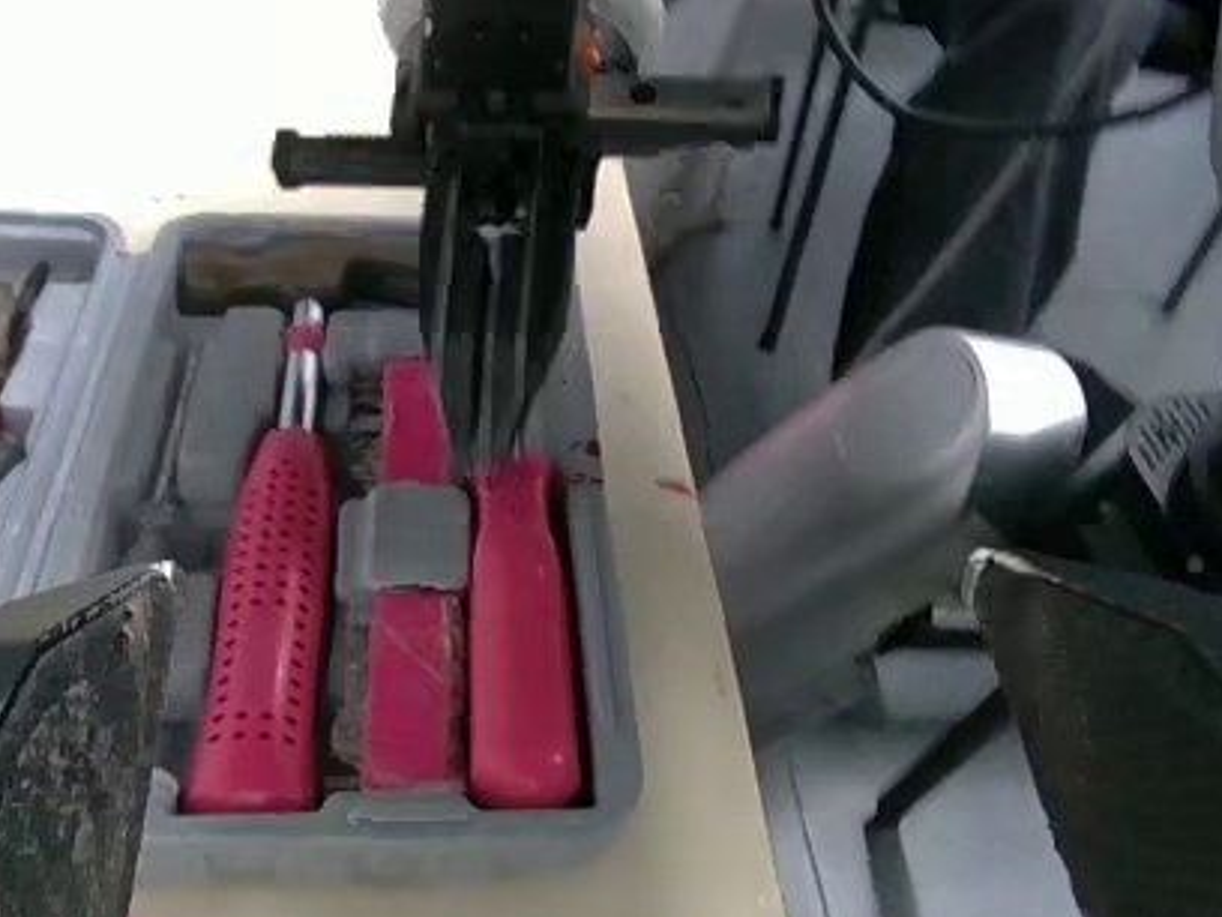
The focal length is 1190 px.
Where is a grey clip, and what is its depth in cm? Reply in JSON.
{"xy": [405, 540], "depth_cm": 24.7}
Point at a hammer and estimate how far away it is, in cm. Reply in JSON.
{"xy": [274, 567], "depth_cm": 24.2}
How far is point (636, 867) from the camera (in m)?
0.216
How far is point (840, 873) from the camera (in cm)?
101.6
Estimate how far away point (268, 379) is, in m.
0.288
